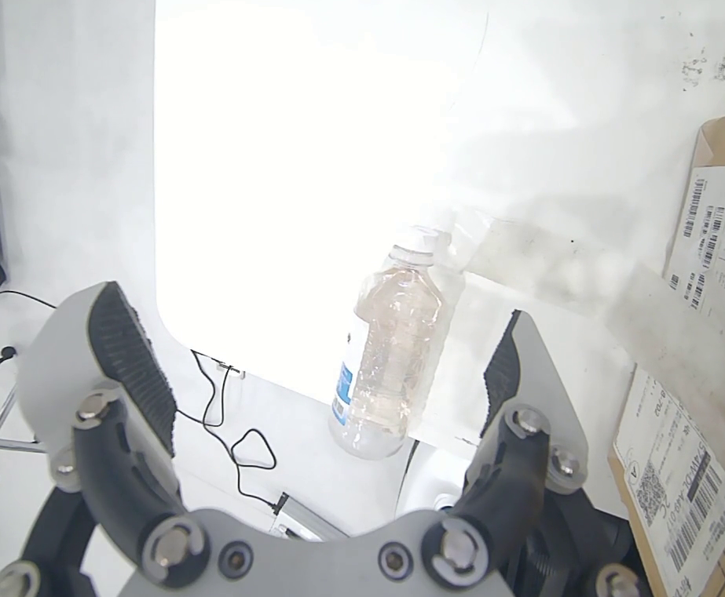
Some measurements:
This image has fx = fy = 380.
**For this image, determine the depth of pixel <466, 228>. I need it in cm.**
28.3 cm.

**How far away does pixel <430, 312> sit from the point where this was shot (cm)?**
28.4 cm.

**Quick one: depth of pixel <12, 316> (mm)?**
1469 mm.

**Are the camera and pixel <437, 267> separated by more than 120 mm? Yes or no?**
Yes.

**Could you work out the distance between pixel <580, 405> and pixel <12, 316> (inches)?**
82.0 in.

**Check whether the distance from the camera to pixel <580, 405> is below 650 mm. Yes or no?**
Yes.

